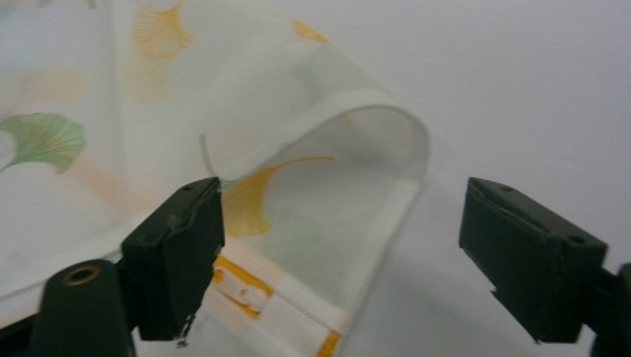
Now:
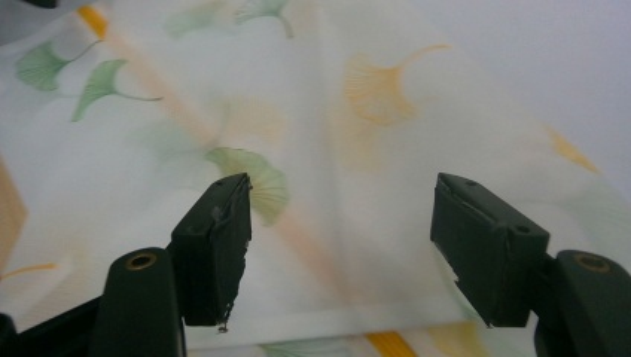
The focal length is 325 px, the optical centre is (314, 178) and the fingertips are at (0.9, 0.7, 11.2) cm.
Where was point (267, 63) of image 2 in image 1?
[68, 34]
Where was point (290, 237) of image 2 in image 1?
[85, 176]
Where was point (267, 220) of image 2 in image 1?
[61, 168]
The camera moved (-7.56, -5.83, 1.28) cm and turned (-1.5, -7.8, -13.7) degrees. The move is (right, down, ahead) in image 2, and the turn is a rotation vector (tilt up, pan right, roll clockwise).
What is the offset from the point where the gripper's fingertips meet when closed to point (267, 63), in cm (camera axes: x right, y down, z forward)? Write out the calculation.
Same point in image 1: (68, 34)
Lens distortion: small
With the camera's turn undone = (68, 34) rotated by (1.5, 7.8, 13.7) degrees = (166, -10)
Parallax in x = 166 - 267 = -101 px
Pixels from centre = 166 - 314 = -148 px
Depth = (focal length * move right - pixels from centre * move ahead) / parallax = (325 * (-7.56) - (-148) * 1.28) / (-101) = (-2457 - (-189.44)) / (-101) = -2267.56 / (-101) = 22.5 cm
Right of the camera = (x - centre x) * depth / focal length = (267 - 314) * 22.5 / 325 = -3.3 cm
Down from the camera = (y - centre y) * depth / focal length = (63 - 178) * 22.5 / 325 = -8.0 cm
From the fingertips = (right, down, depth) - fingertips = (-3.3, -8.0, 22.5) - (0.9, 0.7, 11.2) = (-4.2, -8.7, 11.3) cm
Between the fingers? no
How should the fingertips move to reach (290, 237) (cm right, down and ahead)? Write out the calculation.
Same point in image 1: (85, 176)
Lens distortion: small
With the camera's turn undone = (85, 176) rotated by (1.5, 7.8, 13.7) degrees = (152, 123)
Parallax in x = 152 - 290 = -138 px
Pixels from centre = 152 - 314 = -162 px
Depth = (focal length * move right - pixels from centre * move ahead) / parallax = (325 * (-7.56) - (-162) * 1.28) / (-138) = (-2457 - (-207.36)) / (-138) = -2249.64 / (-138) = 16.3 cm
Right of the camera = (x - centre x) * depth / focal length = (290 - 314) * 16.3 / 325 = -1.2 cm
Down from the camera = (y - centre y) * depth / focal length = (237 - 178) * 16.3 / 325 = 3.0 cm
From the fingertips = (right, down, depth) - fingertips = (-1.2, 3.0, 16.3) - (0.9, 0.7, 11.2) = (-2.1, 2.3, 5.1) cm
Between the fingers? no
